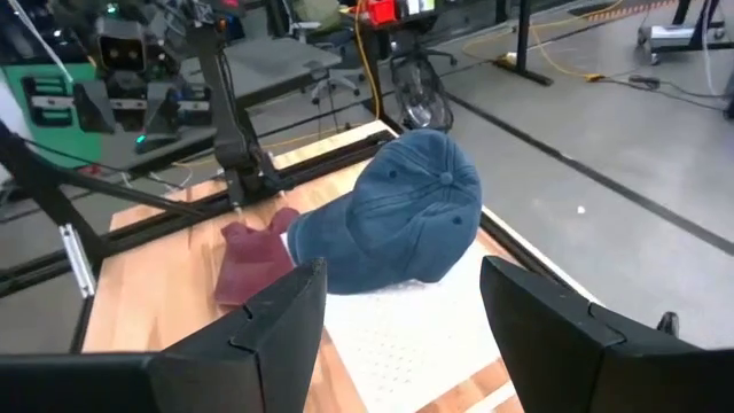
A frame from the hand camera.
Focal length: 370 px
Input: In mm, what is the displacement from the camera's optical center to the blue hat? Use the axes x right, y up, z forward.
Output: (21, -33, 440)
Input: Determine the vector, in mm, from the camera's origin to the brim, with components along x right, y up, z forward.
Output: (-70, -39, 477)
